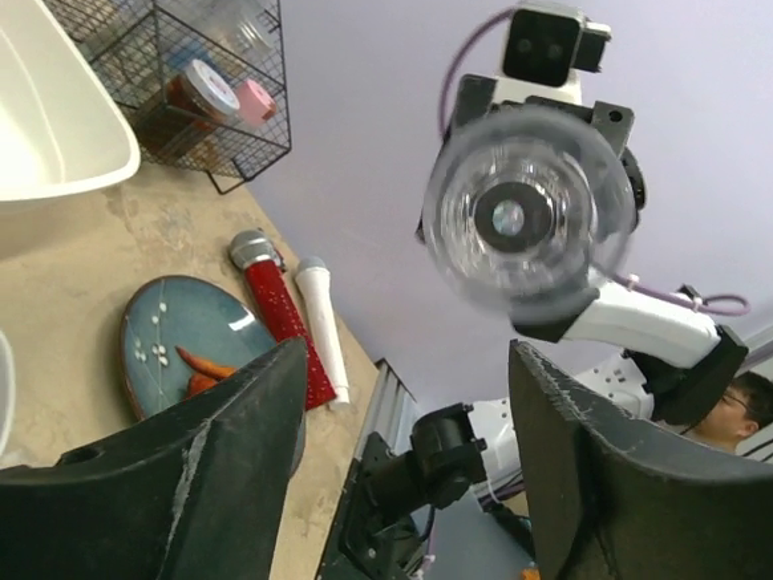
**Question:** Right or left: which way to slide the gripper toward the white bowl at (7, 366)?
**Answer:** left

